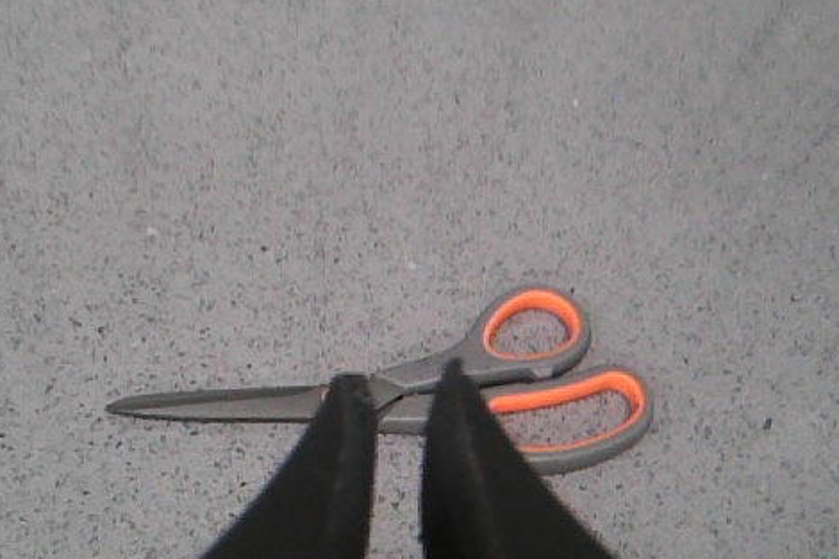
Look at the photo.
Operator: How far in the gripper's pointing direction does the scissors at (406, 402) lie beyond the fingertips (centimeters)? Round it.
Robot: 18cm
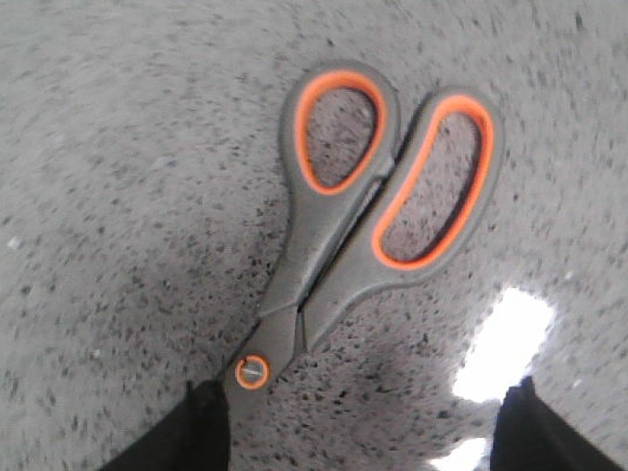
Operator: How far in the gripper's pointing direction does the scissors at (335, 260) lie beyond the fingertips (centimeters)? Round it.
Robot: 9cm
